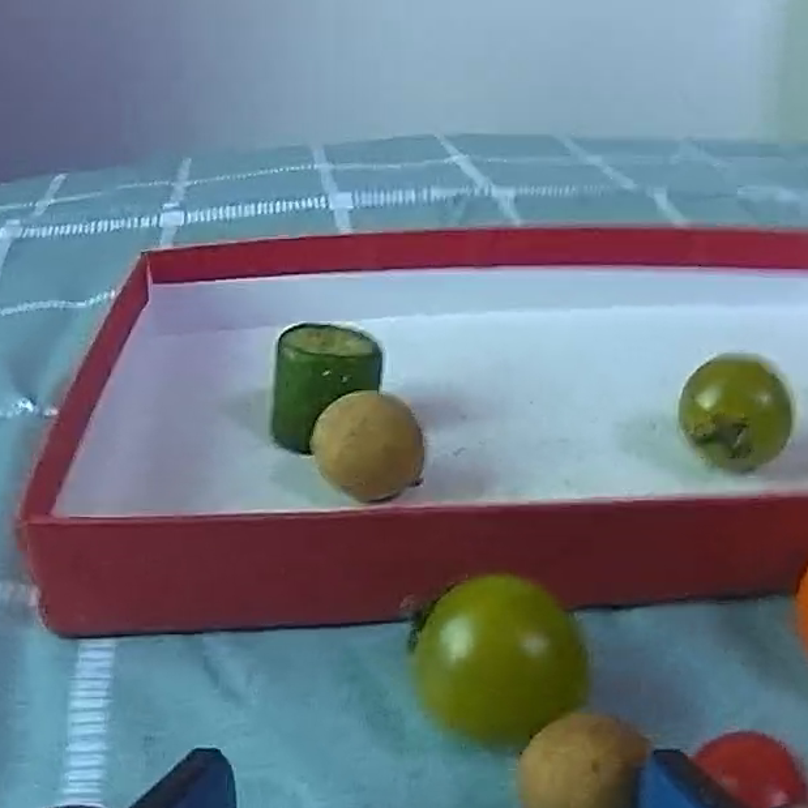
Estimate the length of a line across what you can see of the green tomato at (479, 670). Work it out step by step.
True size: about 3.3 cm
Edge pixels: (424, 708), (567, 612)
Size in pixels = sqrt((567 - 424)^2 + (708 - 612)^2) = 172 px
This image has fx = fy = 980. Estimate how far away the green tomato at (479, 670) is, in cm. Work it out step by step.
Depth = focal length * true size / size in pixels = 980 * 3.3 / 172 = 18.8 cm
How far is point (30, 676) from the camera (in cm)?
20.6
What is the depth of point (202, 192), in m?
0.54
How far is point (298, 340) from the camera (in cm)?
27.7
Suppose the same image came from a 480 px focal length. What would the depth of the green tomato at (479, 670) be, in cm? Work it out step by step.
Depth = focal length * true size / size in pixels = 480 * 3.3 / 172 = 9.2 cm
